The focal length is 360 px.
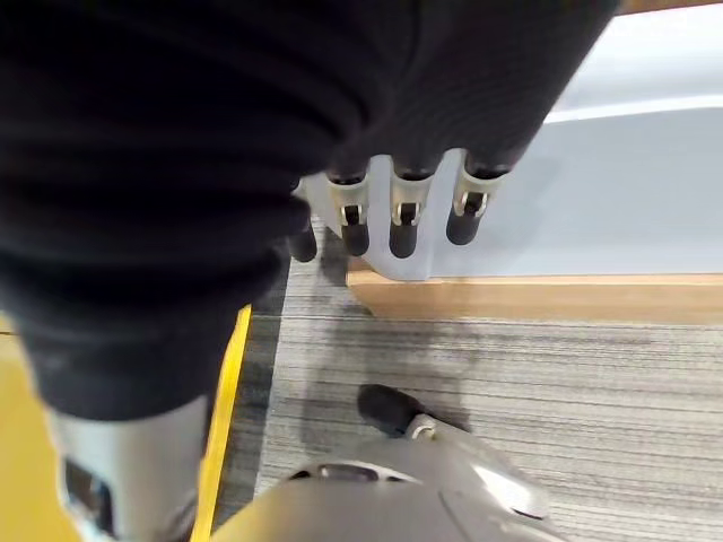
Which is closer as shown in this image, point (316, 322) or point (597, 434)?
point (597, 434)

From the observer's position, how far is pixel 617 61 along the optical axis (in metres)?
0.138

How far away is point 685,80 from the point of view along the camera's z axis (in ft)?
0.456

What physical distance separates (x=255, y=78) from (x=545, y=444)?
63.5cm

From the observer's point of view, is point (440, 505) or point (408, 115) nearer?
point (408, 115)

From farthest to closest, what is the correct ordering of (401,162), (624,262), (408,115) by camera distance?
(624,262) → (401,162) → (408,115)

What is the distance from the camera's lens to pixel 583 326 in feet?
1.873

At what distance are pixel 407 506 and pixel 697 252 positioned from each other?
0.382 metres

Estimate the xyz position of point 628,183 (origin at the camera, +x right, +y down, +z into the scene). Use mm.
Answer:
(172, -64, 218)

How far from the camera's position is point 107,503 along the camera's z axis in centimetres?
6.2

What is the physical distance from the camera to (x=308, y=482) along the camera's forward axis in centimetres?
14.5

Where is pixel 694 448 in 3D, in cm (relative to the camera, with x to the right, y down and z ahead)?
(48.9, 22.5, 49.4)

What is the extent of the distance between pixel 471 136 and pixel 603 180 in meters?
0.172

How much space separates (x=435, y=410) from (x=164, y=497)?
22.46 inches

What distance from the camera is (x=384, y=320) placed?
2.118 ft

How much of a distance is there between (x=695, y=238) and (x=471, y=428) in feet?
1.261

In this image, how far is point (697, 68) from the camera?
13.6cm

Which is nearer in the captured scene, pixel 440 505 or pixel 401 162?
pixel 401 162

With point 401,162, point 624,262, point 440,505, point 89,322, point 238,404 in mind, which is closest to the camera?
point 89,322

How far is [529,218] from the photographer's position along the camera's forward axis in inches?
10.83

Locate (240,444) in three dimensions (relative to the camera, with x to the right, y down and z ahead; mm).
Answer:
(-189, 281, 644)

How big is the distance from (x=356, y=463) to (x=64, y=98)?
0.123 metres

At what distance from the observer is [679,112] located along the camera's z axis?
15.2cm
